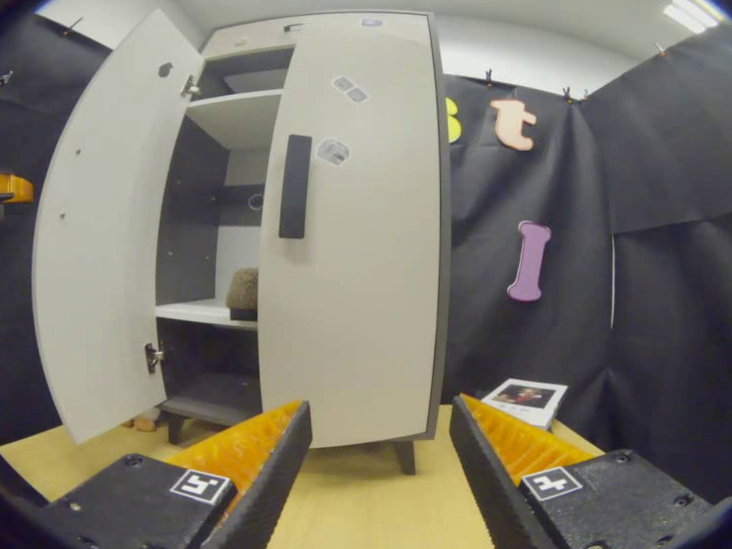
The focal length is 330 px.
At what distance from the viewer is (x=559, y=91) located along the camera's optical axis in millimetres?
996

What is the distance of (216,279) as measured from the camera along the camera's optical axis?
743mm

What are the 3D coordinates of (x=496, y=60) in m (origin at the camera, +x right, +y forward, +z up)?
(0.591, 1.041, 1.121)

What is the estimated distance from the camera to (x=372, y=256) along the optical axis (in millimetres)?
437

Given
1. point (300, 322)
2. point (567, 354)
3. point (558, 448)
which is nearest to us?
point (558, 448)

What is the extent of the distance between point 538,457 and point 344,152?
0.447 m

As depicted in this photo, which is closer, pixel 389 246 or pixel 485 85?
pixel 389 246

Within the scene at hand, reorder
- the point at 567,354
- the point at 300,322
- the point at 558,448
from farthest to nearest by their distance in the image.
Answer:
the point at 567,354 → the point at 300,322 → the point at 558,448

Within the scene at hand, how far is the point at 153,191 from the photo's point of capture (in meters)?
0.447

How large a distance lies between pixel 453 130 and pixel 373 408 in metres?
1.045

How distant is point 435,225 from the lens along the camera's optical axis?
0.457 meters

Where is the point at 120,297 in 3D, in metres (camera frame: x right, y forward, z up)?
(-0.385, 0.384, -0.039)

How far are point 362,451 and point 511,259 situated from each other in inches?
31.54

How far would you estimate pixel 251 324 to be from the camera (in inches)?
18.13

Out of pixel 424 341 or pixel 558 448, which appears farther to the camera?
pixel 424 341

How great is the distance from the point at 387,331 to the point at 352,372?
8.4cm

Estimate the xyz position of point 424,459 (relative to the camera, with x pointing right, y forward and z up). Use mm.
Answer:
(117, 535, -427)

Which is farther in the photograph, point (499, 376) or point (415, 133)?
point (499, 376)

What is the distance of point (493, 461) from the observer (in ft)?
0.273

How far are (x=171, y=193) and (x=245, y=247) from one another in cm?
26.2

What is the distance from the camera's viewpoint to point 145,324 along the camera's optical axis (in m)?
0.446

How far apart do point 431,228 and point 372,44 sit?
1.350 feet

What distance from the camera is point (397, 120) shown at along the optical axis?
440 millimetres
